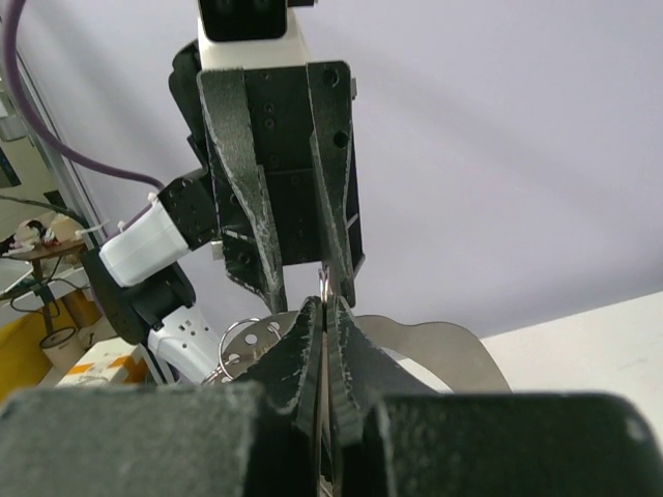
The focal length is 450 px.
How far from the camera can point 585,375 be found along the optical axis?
660 mm

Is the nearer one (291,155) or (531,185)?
(291,155)

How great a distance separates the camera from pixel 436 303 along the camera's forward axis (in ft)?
2.692

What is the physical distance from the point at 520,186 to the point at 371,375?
0.745 m

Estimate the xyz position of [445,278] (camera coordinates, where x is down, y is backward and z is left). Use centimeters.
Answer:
(5.3, -80.2, -20.5)

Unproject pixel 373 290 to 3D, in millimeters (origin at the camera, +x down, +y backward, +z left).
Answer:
(75, -801, -75)

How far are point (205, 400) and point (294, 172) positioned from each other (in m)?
0.197

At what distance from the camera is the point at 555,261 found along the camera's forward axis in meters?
0.809

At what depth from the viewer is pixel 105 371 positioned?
1.273 m

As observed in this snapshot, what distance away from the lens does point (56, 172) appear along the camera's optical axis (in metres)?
0.657

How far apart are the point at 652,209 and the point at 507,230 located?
271mm

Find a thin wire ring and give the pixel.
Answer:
[323,282]

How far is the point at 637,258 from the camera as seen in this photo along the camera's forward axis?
825mm

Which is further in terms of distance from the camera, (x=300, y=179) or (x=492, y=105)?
(x=492, y=105)

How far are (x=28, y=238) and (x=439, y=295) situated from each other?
8.085ft

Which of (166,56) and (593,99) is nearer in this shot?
(166,56)

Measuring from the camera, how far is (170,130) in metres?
0.671

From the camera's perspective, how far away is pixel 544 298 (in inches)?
32.88
